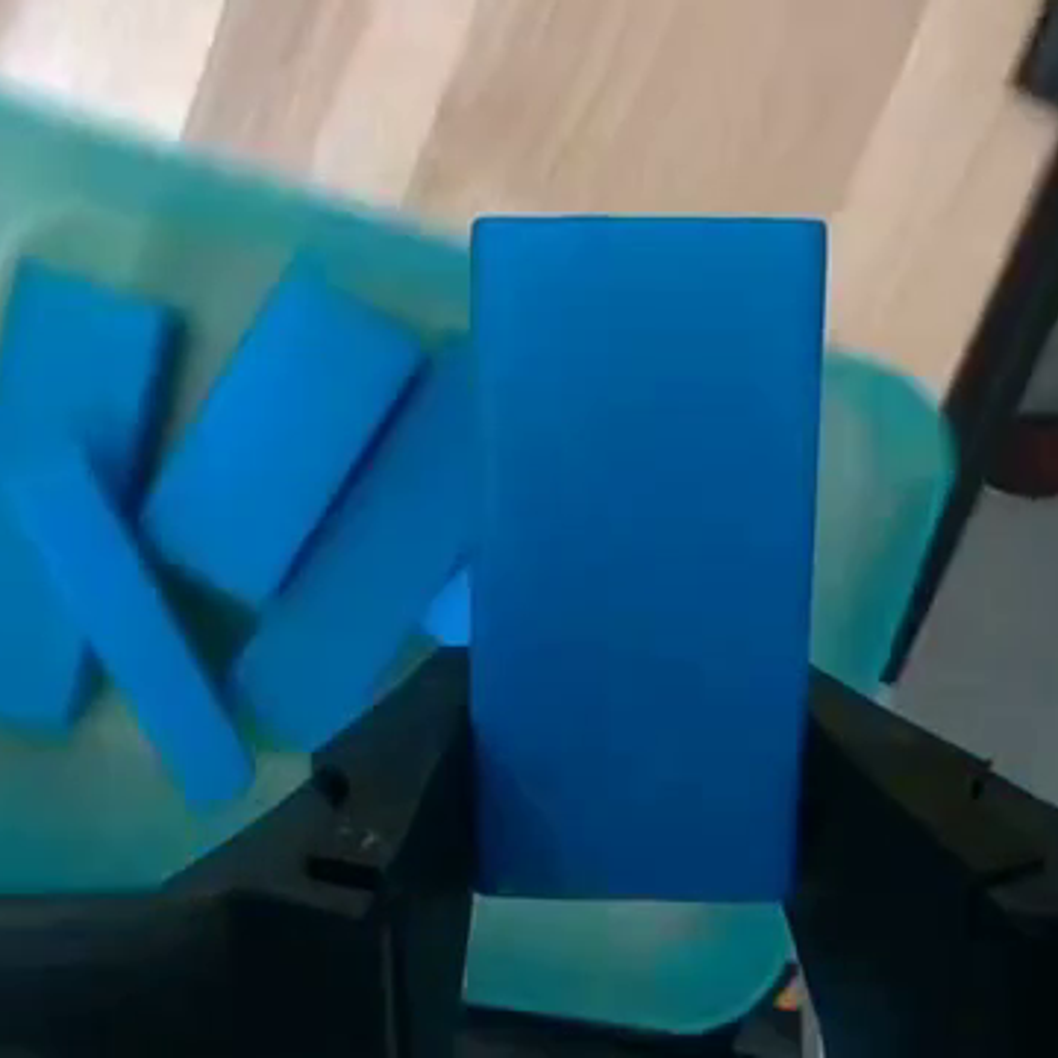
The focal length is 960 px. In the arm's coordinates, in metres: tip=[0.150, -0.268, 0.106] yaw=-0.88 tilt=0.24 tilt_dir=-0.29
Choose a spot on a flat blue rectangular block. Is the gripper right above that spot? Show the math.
Flat blue rectangular block: pixel (648, 545)
Spot straight below the gripper: (610, 704)
Error right in the picture ≈ -0.004 m
Error up in the picture ≈ 0.024 m
Picture right, in the arm's axes = (cos(yaw), sin(yaw)) = (cos(-0.88), sin(-0.88)) = (0.637, -0.771)
Picture up, in the arm's axes = (-sin(yaw), cos(yaw)) = (0.771, 0.637)
Move = error right × picture right + error up × picture up = -0.004 × (0.637, -0.771) + 0.024 × (0.771, 0.637) = (0.016, 0.018) m
Target = tip + move = (0.150, -0.268) + (0.016, 0.018) = (0.166, -0.250) m
Distance to move = √(0.016² + 0.018²) = 0.024 m
Lined up (within 0.02 m)? 0.024 ≥ 0.02, so no
